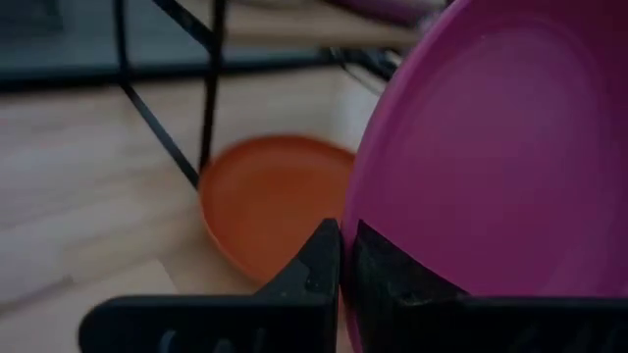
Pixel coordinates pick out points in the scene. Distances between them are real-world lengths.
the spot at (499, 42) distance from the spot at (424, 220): 7.2 cm
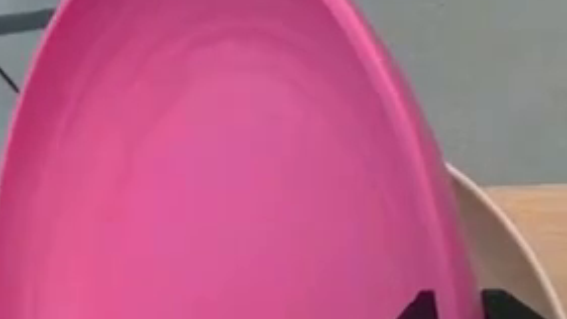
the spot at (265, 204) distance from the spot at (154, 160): 5.1 cm
